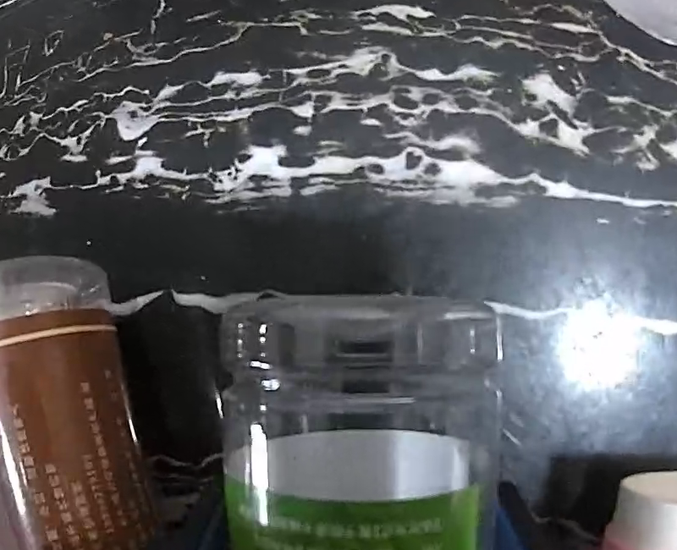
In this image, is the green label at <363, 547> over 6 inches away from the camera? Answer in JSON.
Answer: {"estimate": false}
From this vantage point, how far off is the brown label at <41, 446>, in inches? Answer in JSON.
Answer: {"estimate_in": 3.9}
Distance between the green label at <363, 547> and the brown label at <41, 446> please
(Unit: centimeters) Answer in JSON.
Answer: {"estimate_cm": 7.6}
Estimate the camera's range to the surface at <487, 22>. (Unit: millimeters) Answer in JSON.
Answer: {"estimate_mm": 147}
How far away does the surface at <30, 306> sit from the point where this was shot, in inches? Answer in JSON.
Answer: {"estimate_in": 4.2}
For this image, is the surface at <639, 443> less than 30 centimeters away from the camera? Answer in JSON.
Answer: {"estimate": true}
